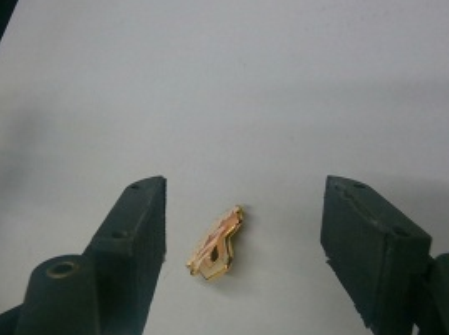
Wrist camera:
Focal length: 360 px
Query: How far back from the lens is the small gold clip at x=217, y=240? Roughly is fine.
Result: 16 centimeters
